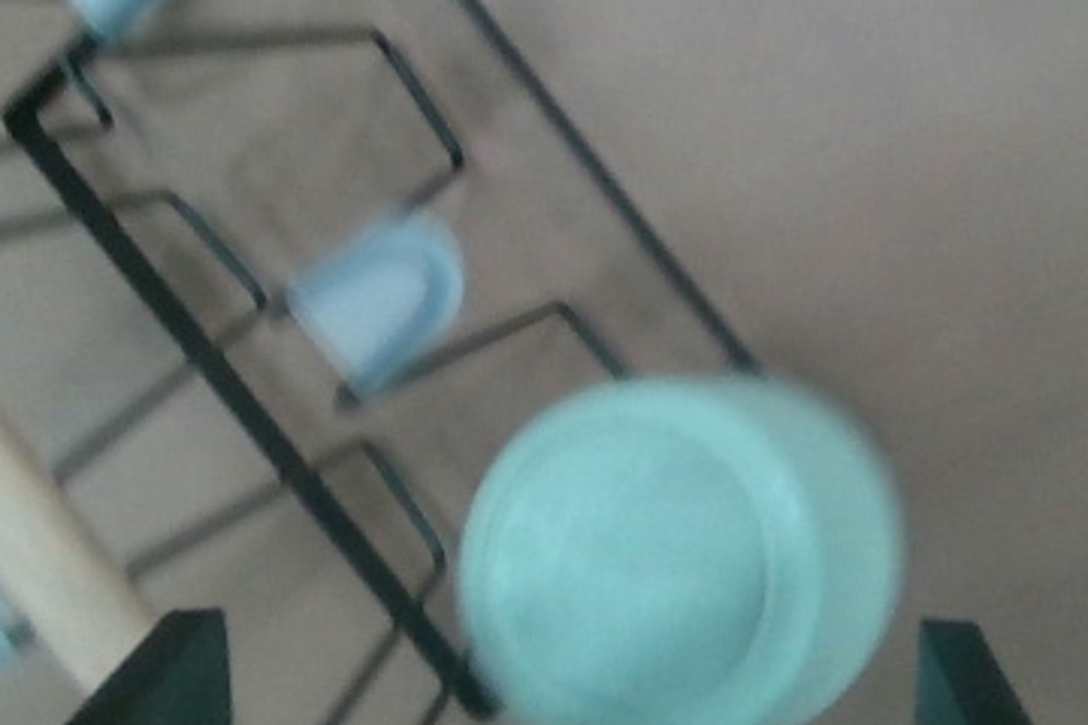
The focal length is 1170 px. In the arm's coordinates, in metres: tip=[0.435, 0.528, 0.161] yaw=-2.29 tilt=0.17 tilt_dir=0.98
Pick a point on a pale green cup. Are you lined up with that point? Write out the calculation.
Pale green cup: pixel (678, 560)
Where the gripper would land: (651, 497)
Offset right in the picture: about 0.006 m
Offset up in the picture: about -0.010 m
Picture right, in the arm's axes = (cos(yaw), sin(yaw)) = (cos(-2.29), sin(-2.29)) = (-0.659, -0.752)
Picture up, in the arm's axes = (-sin(yaw), cos(yaw)) = (0.752, -0.659)
Move = offset right * picture right + offset up * picture up = 0.006 * (-0.659, -0.752) + (-0.010) * (0.752, -0.659) = (-0.011, 0.002) m
Goal = tip + move = (0.435, 0.528) + (-0.011, 0.002) = (0.424, 0.530) m
Distance to move = sqrt((-0.011)^2 + 0.002^2) = 0.011 m
Lined up (within 0.02 m)? 0.011 < 0.02, so yes
